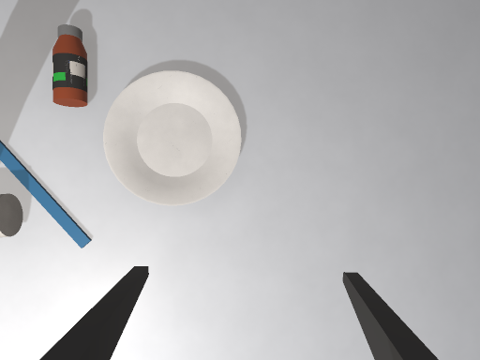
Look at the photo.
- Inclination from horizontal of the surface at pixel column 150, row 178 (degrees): 24 deg
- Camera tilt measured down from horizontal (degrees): 85 deg
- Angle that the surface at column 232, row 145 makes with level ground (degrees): 27 deg
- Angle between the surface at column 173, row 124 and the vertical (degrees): 90 deg
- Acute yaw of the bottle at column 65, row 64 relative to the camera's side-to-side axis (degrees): 88 deg
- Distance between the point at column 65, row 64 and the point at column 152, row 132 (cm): 13.9 cm
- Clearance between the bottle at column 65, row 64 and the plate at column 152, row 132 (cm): 3.2 cm
